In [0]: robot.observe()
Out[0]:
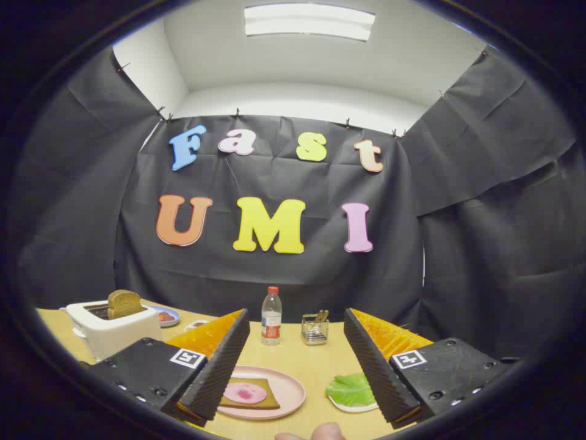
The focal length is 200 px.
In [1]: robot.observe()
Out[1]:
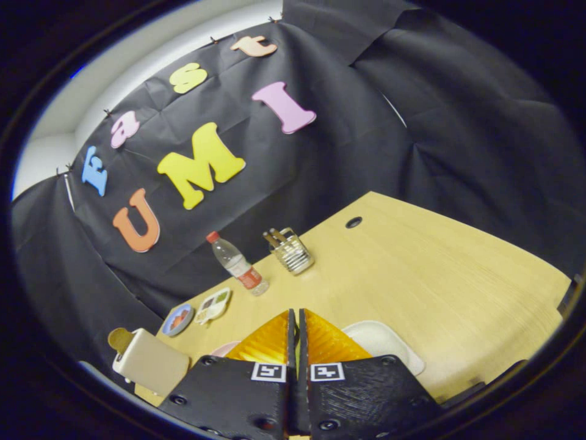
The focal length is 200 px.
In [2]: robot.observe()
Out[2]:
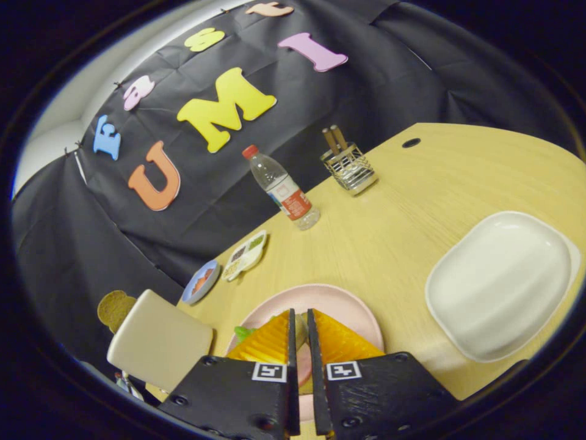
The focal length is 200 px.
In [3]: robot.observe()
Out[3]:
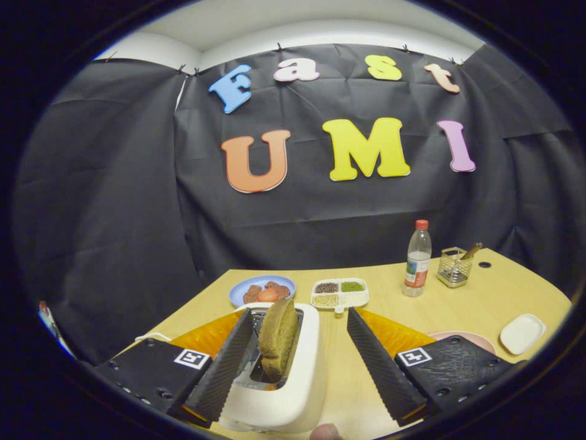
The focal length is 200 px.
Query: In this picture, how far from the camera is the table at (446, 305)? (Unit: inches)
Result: Around 13.0 in
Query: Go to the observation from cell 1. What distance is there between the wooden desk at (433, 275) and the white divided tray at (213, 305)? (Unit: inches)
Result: Around 25.3 in
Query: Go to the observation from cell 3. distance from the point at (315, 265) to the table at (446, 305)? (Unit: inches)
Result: Around 23.0 in
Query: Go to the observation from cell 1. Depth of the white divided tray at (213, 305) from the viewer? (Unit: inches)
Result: Around 22.5 in
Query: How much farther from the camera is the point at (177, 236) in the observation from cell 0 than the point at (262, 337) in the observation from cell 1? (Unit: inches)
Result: 32.4 in
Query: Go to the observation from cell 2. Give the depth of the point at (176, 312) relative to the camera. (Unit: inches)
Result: Around 10.4 in
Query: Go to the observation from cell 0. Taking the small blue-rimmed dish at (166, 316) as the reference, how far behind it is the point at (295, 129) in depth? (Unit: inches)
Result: Around 26.1 in
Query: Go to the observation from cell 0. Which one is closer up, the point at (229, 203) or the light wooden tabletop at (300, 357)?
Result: The light wooden tabletop at (300, 357)
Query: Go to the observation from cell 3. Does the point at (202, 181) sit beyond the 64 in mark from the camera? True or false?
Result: False
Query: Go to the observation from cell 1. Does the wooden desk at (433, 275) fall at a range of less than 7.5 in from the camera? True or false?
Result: False
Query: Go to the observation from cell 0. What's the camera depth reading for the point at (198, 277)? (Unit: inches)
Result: Around 34.2 in
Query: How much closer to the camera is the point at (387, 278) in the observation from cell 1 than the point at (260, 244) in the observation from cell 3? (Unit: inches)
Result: 21.2 in
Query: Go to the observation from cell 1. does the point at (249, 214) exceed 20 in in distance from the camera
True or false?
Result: True
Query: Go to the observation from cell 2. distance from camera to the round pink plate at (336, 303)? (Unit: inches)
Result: Around 7.5 in
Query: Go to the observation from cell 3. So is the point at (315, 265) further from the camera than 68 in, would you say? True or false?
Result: False
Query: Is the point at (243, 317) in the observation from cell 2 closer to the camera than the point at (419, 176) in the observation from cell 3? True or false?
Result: True
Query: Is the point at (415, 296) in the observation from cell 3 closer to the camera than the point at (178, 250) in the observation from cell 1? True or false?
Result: True
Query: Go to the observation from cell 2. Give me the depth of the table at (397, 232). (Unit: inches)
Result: Around 9.8 in
